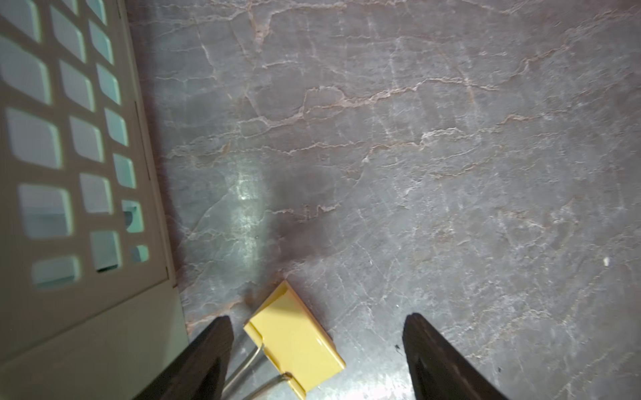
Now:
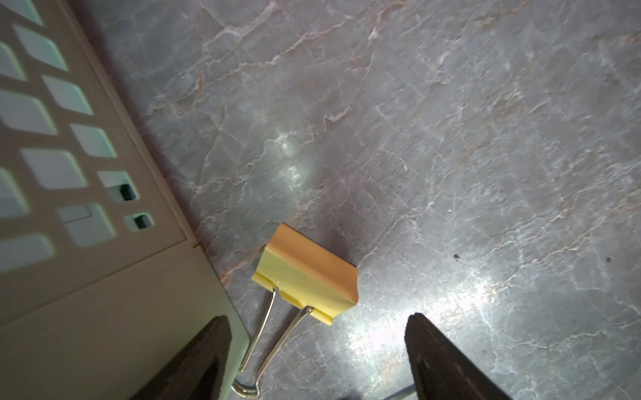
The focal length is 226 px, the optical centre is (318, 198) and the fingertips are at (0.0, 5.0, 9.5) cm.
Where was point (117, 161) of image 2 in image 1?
[135, 192]
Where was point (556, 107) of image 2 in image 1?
[473, 246]
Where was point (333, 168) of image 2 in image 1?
[315, 248]
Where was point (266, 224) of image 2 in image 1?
[245, 283]
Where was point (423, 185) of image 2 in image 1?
[381, 280]
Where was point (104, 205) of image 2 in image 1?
[120, 233]
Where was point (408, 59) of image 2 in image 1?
[386, 184]
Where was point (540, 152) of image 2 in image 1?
[462, 275]
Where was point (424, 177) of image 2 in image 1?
[383, 273]
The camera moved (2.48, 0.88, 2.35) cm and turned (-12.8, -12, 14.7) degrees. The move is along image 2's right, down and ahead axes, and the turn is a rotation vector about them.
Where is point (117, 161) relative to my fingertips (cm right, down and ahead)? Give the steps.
Match in image 1: (135, 192)
Lens distortion: small
Corrected for the turn = (135, 192) rotated by (12.8, 12, -14.7) degrees = (199, 181)
Shift in x = 199 − 117 = 82 px
Pixels from centre = 199 − 318 = -119 px
Depth = (focal length × move right − pixels from centre × move ahead) / shift = (226 × 2.48 − (-119) × 2.35) / 82 = (560.48 − (-279.65)) / 82 = 840.13 / 82 = 10.2 cm
Right of the camera = (x − centre x) × depth / focal length = (117 − 318) × 10.2 / 226 = -9.1 cm
Down from the camera = (y − centre y) × depth / focal length = (161 − 198) × 10.2 / 226 = -1.7 cm
From the fingertips = (right, down, depth) − fingertips = (-9.1, -1.7, 10.2) − (0.0, 5.0, 9.5) = (-9.1, -6.7, 0.7) cm
Between the fingers? no
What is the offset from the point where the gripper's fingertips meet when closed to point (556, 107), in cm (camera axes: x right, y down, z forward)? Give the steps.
Match in image 1: (473, 246)
Lens distortion: small, but non-square pixels can throw off triangulation
Depth by eye ≈ 12.0 cm
Right of the camera ≈ 12.7 cm
Down from the camera ≈ -4.5 cm
From the fingertips = (right, down, depth) − fingertips = (12.7, -4.5, 12.0) − (0.0, 5.0, 9.5) = (12.7, -9.5, 2.5) cm
Between the fingers? no
